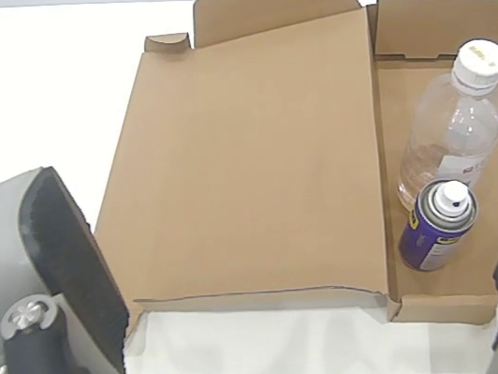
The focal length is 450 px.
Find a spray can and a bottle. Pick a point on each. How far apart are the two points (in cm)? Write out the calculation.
Spray can: pixel (442, 215), depth ≈ 31.2 cm
Bottle: pixel (459, 122), depth ≈ 30.3 cm
Gap in the image plane ≈ 6.4 cm
Depth gap = 31.2 - 30.3 = 0.9 cm
Straight-line distance = √(gap in the image plane² + depth gap²) = √(6.4² + 0.9²) = 6.5 cm
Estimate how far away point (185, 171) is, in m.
0.44
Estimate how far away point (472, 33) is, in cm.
48.6
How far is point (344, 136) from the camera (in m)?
0.40
